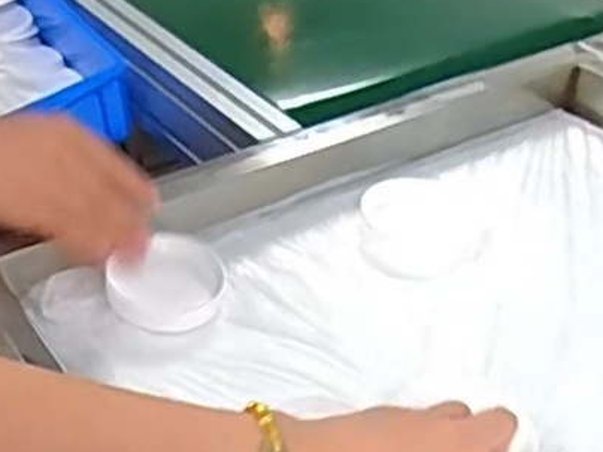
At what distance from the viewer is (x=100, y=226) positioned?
60.2 cm

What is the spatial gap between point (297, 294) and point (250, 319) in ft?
0.141

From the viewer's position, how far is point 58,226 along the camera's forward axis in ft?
1.950

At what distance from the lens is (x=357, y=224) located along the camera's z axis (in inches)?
27.83

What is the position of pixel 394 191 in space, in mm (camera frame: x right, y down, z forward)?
(69, -25, 732)

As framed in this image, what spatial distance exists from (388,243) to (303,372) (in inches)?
5.82

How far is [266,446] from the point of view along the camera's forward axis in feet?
1.297

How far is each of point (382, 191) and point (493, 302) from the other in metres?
0.140

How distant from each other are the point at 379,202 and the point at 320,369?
0.181 m

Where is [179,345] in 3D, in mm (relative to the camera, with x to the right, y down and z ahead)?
(-77, 75, 582)

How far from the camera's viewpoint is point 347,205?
0.730 m

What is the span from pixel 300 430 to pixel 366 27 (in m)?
1.298

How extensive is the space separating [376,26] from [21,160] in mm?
1143

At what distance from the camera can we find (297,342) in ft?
1.958

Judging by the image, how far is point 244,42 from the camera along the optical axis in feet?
5.366

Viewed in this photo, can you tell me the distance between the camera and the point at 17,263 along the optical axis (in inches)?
23.21

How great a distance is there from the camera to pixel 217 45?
5.266 feet

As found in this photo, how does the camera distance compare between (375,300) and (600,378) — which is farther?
(375,300)

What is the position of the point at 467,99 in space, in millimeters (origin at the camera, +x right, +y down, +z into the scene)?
(135, -104, 809)

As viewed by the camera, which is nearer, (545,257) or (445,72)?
(545,257)

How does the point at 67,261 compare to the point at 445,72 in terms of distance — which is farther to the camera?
the point at 445,72

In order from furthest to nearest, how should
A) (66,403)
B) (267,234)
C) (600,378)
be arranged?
(267,234)
(600,378)
(66,403)

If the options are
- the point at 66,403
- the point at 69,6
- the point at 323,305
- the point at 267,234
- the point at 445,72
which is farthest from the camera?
the point at 69,6
